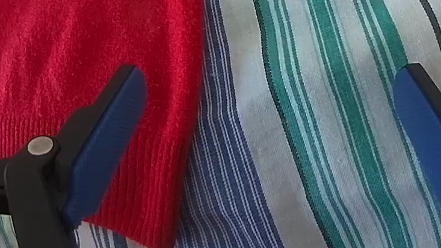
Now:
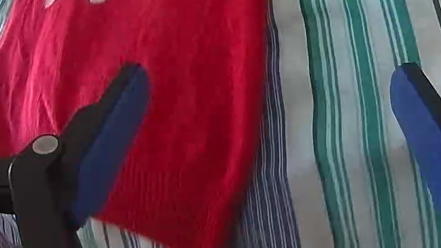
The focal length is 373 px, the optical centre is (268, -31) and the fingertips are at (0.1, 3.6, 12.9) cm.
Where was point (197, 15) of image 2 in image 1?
out of view
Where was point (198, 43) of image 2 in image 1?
out of view
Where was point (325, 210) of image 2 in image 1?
[288, 151]
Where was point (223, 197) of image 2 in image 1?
[167, 152]
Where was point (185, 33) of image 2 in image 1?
out of view
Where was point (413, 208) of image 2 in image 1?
[392, 131]
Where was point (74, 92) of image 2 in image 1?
out of view
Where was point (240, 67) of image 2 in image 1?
[176, 2]
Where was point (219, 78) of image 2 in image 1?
[153, 15]
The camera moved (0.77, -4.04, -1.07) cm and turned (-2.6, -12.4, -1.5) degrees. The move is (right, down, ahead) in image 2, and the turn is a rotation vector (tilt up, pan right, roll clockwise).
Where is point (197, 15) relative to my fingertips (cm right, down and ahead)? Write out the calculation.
Same point in image 1: out of view, so can't triangulate
Depth by eye ~ 19.9 cm
Right of the camera = (x - centre x) * depth / focal length = (197 - 268) * 19.9 / 373 = -3.8 cm
Down from the camera = (y - centre y) * depth / focal length = (15 - (-31)) * 19.9 / 373 = 2.5 cm
From the fingertips = (right, down, depth) - fingertips = (-3.8, 2.5, 19.9) - (0.1, 3.6, 12.9) = (-3.9, -1.1, 7.0) cm
Would the fingertips close on that exact spot? no
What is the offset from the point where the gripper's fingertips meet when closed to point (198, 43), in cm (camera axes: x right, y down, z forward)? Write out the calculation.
Same point in image 1: out of view, so can't triangulate
Depth by eye ~ 19.0 cm
Right of the camera = (x - centre x) * depth / focal length = (198 - 268) * 19.0 / 373 = -3.6 cm
Down from the camera = (y - centre y) * depth / focal length = (43 - (-31)) * 19.0 / 373 = 3.8 cm
From the fingertips = (right, down, depth) - fingertips = (-3.6, 3.8, 19.0) - (0.1, 3.6, 12.9) = (-3.7, 0.2, 6.1) cm
Would the fingertips close on that exact spot? no
